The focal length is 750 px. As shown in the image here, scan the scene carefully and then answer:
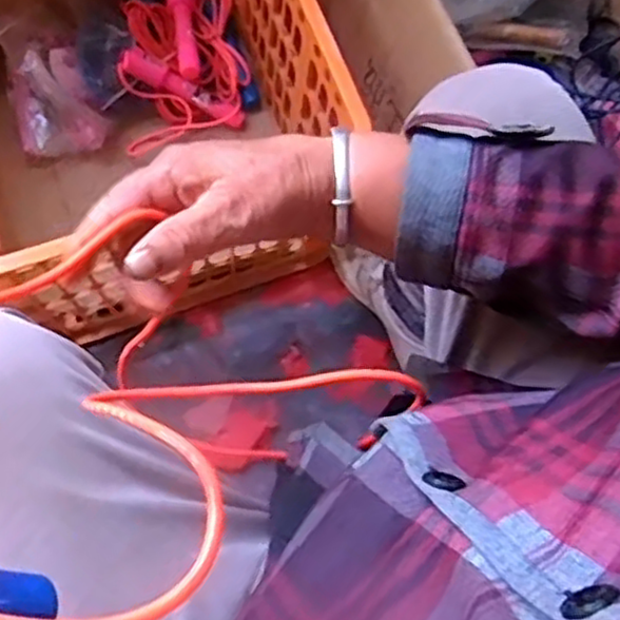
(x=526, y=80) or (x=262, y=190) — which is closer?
(x=262, y=190)

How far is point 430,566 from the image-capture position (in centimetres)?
28.0

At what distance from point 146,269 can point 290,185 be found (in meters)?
0.079

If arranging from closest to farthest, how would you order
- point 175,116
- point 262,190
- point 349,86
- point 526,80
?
point 262,190
point 526,80
point 349,86
point 175,116

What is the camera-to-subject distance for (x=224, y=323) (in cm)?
87.1

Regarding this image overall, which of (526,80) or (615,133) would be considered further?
(615,133)

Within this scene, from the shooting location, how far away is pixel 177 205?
36.3 centimetres

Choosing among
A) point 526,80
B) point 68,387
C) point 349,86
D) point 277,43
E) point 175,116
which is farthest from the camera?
point 175,116

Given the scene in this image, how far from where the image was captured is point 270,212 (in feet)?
1.154

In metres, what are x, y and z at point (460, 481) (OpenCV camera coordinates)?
(0.060, 0.067, 0.309)

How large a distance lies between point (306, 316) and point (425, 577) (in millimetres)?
635

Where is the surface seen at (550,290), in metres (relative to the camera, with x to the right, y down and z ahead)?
(0.118, -0.011, 0.376)

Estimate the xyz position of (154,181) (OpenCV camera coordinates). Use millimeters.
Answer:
(-75, -63, 356)

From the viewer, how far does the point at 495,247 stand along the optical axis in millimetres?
366

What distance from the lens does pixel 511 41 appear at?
88.7 cm

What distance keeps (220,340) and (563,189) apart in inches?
22.47

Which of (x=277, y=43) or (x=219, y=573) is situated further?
(x=277, y=43)

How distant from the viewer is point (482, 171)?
0.360 meters

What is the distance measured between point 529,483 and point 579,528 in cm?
3.5

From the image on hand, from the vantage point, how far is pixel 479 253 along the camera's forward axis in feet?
1.214

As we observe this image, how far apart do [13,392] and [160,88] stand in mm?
612

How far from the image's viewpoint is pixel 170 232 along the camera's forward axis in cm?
33.7

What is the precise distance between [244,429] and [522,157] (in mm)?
586
